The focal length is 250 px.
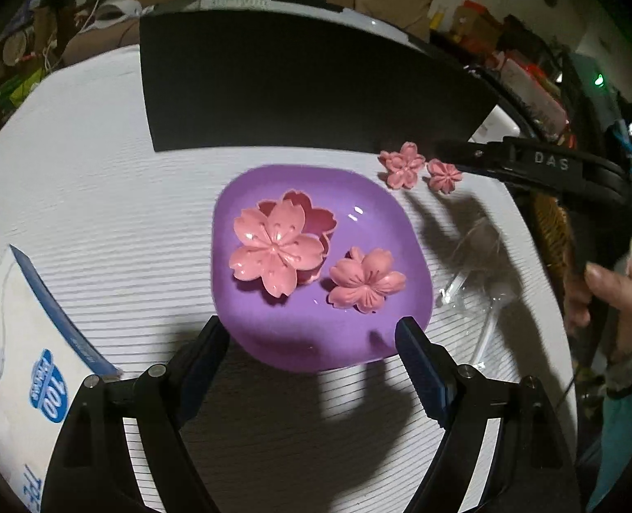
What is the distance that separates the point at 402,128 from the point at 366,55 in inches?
3.54

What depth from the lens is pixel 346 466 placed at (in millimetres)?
102

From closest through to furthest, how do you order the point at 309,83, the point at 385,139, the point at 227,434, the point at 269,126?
the point at 227,434
the point at 309,83
the point at 269,126
the point at 385,139

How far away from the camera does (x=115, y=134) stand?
162mm

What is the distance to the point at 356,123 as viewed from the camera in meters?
0.195

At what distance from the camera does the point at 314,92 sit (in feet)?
0.524

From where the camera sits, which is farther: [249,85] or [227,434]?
[249,85]

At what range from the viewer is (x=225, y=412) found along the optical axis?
10.3 centimetres

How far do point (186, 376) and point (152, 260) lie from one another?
89mm

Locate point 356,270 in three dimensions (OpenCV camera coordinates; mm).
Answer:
(21, 7, 131)

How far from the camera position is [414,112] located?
192 mm

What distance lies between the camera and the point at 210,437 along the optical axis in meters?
0.094

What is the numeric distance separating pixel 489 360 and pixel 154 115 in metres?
0.319

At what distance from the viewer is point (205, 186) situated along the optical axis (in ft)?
0.535

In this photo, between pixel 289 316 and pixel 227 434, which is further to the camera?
pixel 289 316

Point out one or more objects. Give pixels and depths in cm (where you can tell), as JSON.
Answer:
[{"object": "purple dish", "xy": [399, 233], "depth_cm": 16.6}, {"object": "black box", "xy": [305, 90], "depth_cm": 15.6}, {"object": "clear plastic wrapper", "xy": [477, 282]}, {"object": "smaller pink flower", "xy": [364, 283], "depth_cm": 13.3}, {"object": "large pink flower", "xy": [273, 247], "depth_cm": 11.8}, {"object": "white glove box", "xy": [22, 356]}]

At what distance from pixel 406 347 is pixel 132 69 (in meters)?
0.462

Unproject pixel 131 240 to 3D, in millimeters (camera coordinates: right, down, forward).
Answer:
(-115, -9, 129)
